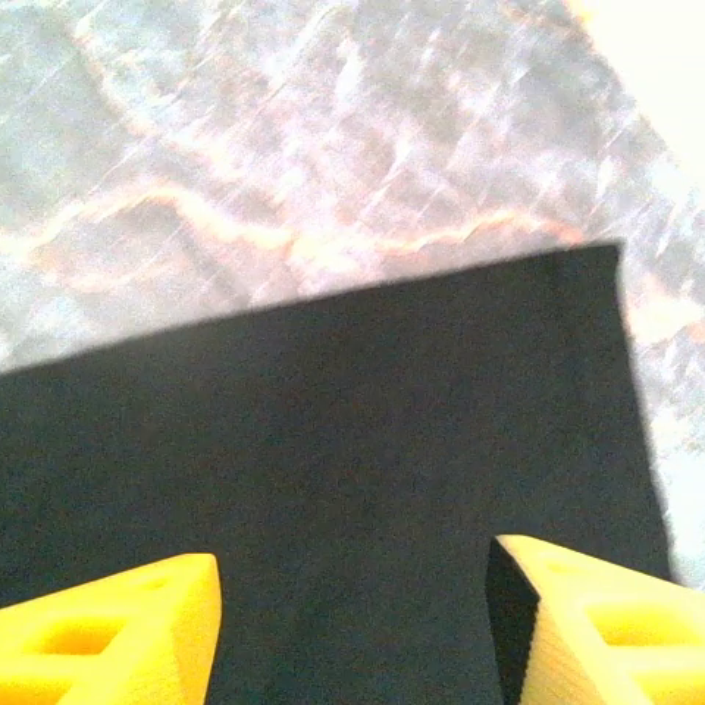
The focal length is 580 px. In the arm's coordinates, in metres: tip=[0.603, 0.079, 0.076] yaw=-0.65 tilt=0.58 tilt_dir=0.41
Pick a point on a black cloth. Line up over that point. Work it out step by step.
Black cloth: at (344, 444)
Spot straight below the gripper: (288, 501)
Offset right in the image: about 0.015 m
Offset up in the image: about 0.014 m
Image right, in the arm's axes = (cos(yaw), sin(yaw)) = (cos(-0.65), sin(-0.65)) = (0.796, -0.605)
Image up, in the arm's axes = (-sin(yaw), cos(yaw)) = (0.605, 0.796)
Move = offset right * image right + offset up * image up = 0.015 * (0.796, -0.605) + 0.014 * (0.605, 0.796) = (0.020, 0.002) m
Target = tip + move = (0.603, 0.079) + (0.020, 0.002) = (0.623, 0.081) m
Distance to move = sqrt(0.020^2 + 0.002^2) = 0.02010 m
Lined up before the move (within 0.02 m)? 0.02010 >= 0.02, so no
